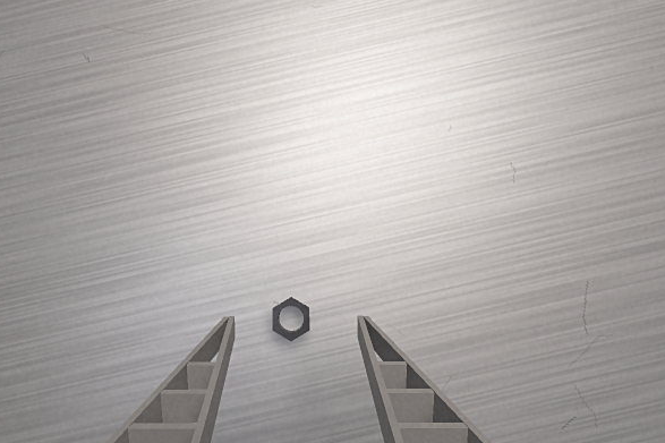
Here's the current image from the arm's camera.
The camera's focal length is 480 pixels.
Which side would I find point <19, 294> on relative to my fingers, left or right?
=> left
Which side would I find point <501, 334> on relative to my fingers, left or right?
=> right
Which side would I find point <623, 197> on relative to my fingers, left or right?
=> right
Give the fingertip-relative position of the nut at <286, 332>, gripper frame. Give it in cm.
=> 0.3 cm left / 1.5 cm down / 2.4 cm forward
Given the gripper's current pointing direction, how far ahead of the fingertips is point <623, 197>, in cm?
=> roughly 4.5 cm
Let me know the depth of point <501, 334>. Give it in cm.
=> roughly 16.7 cm
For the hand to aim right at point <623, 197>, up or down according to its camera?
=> up
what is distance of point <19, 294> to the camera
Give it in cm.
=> roughly 17.6 cm
